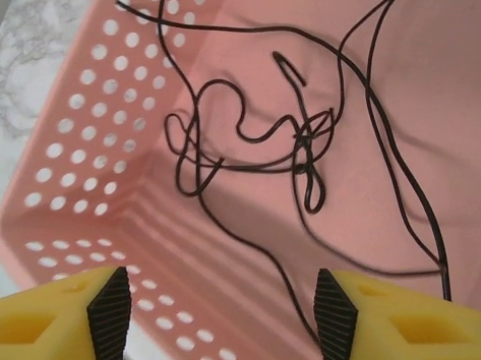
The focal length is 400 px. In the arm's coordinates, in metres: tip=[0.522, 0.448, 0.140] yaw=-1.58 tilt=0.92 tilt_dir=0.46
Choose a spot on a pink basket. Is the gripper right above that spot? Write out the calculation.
Pink basket: at (78, 150)
Spot straight below the gripper: (350, 280)
Offset right in the image ≈ -0.134 m
Offset up in the image ≈ 0.070 m
Image right, in the arm's axes = (cos(yaw), sin(yaw)) = (cos(-1.58), sin(-1.58)) = (-0.009, -1.000)
Image up, in the arm's axes = (-sin(yaw), cos(yaw)) = (1.000, -0.009)
Move = offset right × image right + offset up × image up = -0.134 × (-0.009, -1.000) + 0.070 × (1.000, -0.009) = (0.071, 0.133) m
Goal = tip + move = (0.522, 0.448) + (0.071, 0.133) = (0.593, 0.581) m
Length of the move = √(0.071² + 0.133²) = 0.151 m
Lined up (within 0.02 m)? 0.151 ≥ 0.02, so no
